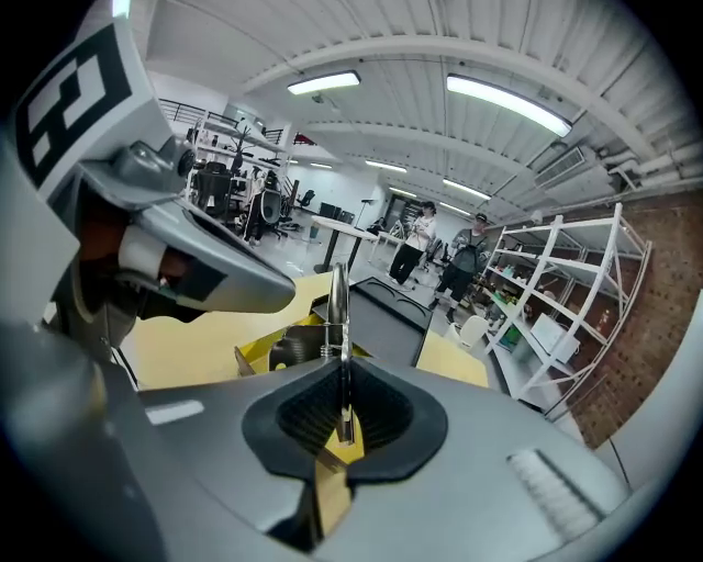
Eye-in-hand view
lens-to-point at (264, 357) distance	0.48 m
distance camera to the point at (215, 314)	0.58 m
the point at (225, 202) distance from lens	4.72 m
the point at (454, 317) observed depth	5.63 m
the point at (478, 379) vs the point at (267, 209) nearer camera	the point at (478, 379)
